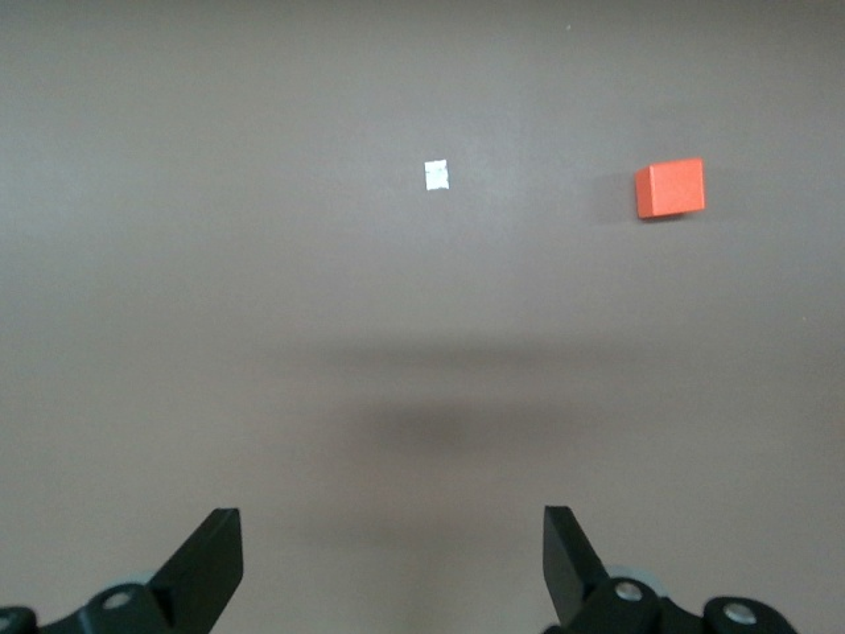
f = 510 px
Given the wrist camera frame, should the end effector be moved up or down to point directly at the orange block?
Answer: up
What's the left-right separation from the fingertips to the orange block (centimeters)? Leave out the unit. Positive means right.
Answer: 24.4
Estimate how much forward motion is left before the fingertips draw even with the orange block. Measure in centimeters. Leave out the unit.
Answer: 34.1
